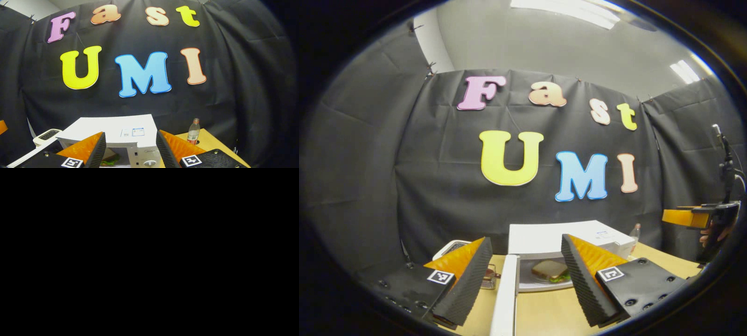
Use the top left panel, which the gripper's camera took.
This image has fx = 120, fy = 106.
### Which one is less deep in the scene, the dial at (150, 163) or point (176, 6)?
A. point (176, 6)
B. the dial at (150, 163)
B

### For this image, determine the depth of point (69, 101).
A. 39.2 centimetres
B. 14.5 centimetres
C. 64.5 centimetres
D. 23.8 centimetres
C

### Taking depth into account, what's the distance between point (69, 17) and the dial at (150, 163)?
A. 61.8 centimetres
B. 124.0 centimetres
B

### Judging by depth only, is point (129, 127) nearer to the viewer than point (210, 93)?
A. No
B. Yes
B

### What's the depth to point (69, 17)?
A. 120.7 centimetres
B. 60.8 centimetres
B

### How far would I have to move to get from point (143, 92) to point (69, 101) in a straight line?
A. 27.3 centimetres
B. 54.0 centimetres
B

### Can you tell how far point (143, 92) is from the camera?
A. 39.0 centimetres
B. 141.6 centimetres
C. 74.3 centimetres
C

